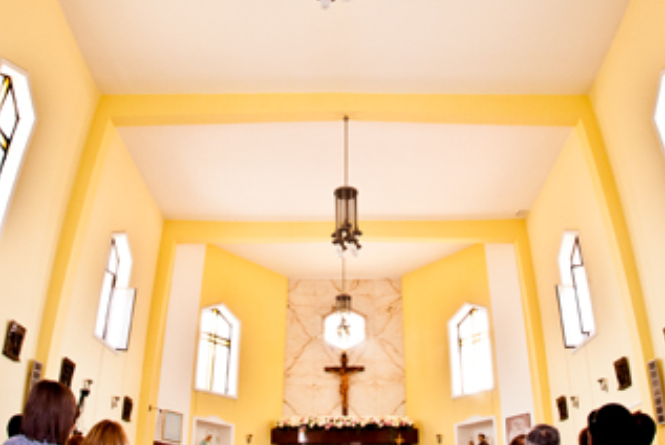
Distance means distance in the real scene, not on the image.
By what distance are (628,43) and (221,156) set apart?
5935 mm

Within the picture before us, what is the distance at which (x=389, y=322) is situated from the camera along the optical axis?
57.8ft

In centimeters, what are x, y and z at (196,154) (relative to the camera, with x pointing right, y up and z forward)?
(-201, 102, 1146)

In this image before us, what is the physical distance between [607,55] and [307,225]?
6.35 meters

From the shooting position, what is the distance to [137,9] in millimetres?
8208

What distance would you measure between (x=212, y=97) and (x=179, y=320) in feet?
17.0

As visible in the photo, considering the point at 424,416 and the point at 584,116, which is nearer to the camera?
the point at 584,116

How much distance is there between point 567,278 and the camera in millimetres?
11625

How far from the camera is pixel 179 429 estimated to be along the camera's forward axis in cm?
1354

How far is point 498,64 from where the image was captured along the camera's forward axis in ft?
30.2

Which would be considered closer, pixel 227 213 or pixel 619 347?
pixel 619 347

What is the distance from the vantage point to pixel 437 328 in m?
16.4

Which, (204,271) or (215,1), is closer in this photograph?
(215,1)

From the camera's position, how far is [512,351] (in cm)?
1371

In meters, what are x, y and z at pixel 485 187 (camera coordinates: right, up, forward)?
(2.47, 0.57, 12.50)

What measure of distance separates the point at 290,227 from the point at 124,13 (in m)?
6.18

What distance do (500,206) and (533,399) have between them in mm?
3160

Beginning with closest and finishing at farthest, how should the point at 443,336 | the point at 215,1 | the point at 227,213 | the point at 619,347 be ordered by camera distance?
the point at 215,1, the point at 619,347, the point at 227,213, the point at 443,336

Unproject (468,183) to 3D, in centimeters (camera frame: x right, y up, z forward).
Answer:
(218, 63, 1236)

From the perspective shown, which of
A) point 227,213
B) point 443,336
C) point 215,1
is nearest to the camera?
point 215,1

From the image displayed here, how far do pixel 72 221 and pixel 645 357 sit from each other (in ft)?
21.6

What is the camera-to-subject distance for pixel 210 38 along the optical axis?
8707 millimetres

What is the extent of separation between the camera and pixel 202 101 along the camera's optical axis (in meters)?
9.83
